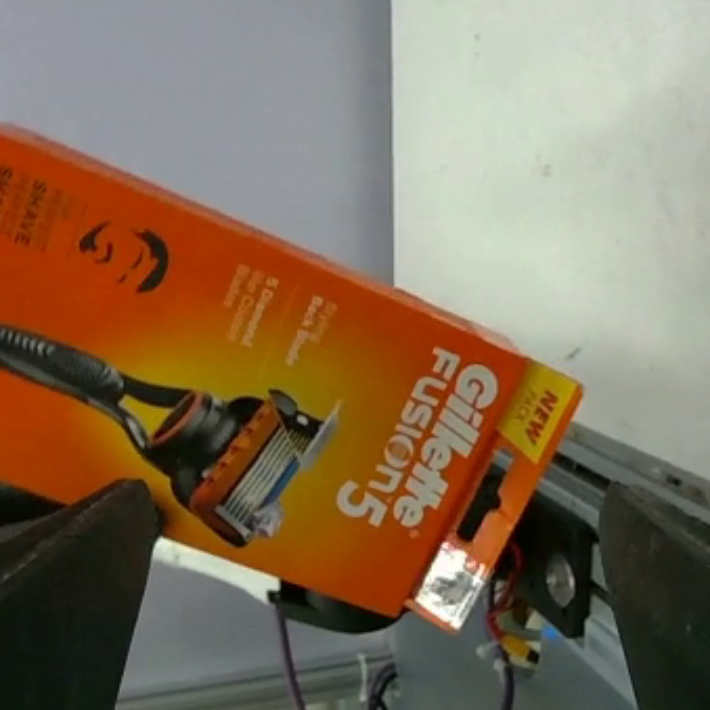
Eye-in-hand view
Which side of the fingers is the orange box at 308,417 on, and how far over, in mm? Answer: 18 mm left
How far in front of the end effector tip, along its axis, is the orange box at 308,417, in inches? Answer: approximately 3.0 in
